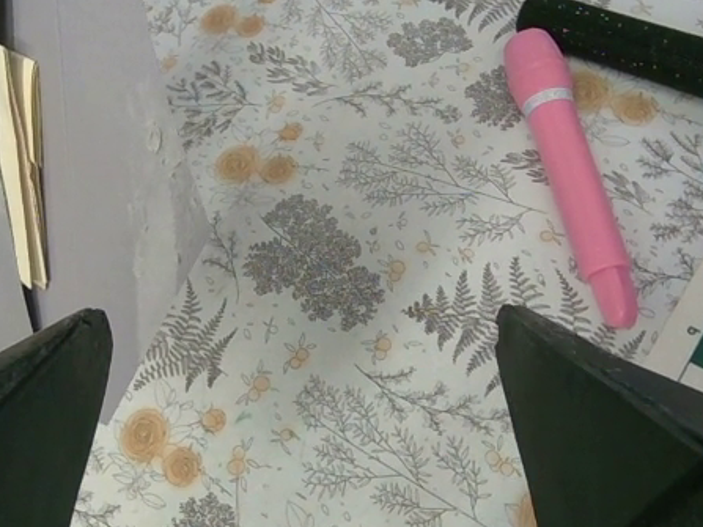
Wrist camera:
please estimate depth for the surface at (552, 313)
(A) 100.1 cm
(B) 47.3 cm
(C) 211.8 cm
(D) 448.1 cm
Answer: B
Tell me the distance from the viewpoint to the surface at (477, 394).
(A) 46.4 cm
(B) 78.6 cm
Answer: A
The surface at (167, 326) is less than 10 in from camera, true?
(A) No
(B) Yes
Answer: A
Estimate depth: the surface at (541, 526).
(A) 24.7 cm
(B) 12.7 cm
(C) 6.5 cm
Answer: B
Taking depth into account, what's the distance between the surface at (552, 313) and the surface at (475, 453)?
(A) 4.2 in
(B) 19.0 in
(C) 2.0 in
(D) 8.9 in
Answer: A
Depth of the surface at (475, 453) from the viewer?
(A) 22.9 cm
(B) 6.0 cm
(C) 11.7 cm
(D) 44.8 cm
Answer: D
